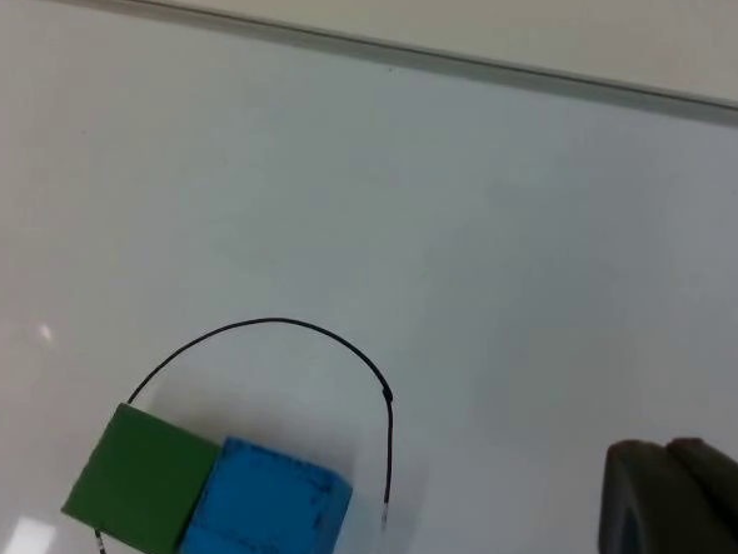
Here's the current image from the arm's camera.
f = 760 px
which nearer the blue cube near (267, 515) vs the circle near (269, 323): the blue cube
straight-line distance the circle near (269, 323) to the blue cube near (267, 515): 4.5 inches
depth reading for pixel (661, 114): 16.0 inches
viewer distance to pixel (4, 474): 14.5 inches
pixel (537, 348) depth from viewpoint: 14.3 inches
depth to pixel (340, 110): 17.1 inches
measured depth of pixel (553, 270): 14.9 inches
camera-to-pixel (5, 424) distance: 14.9 inches
